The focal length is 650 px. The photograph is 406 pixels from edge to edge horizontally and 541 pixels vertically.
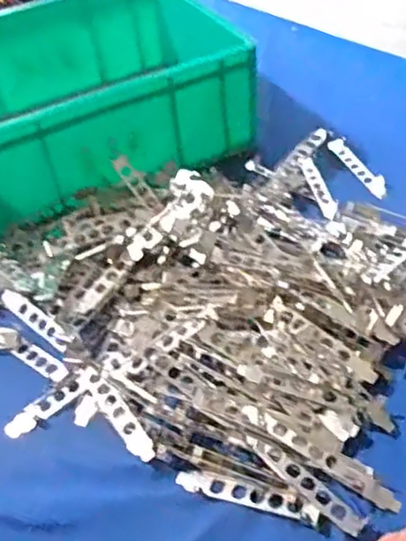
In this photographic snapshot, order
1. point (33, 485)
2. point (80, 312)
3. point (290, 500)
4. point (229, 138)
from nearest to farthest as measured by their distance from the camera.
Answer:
1. point (290, 500)
2. point (33, 485)
3. point (80, 312)
4. point (229, 138)

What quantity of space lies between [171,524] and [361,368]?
215 millimetres

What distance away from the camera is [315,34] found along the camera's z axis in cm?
111.8

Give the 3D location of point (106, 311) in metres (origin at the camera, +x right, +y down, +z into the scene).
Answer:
(-0.099, 0.042, 0.668)

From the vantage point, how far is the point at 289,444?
521 millimetres

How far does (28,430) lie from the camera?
593 millimetres

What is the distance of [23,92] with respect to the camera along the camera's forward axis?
3.275 ft

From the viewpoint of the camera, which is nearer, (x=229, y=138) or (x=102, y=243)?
(x=102, y=243)

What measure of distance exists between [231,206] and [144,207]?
10.3 cm

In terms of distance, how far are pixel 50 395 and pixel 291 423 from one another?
22.7 centimetres

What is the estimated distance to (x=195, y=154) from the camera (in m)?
0.851

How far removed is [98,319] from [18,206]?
0.194 m

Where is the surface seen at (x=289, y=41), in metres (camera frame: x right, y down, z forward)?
(0.144, -0.379, 1.077)

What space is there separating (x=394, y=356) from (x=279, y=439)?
0.471 feet

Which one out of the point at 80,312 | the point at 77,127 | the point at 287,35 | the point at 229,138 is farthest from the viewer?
the point at 287,35

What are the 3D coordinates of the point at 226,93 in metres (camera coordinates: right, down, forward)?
(0.030, -0.220, 0.815)

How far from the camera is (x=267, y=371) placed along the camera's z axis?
57.0 cm

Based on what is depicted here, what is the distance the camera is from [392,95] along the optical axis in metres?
0.921

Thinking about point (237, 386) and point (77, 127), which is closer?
point (237, 386)

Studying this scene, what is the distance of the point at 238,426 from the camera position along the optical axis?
0.539 metres

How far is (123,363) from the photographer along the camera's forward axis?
0.615 m

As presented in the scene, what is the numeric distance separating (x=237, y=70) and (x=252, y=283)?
0.304 metres

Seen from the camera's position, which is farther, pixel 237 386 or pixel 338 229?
pixel 338 229
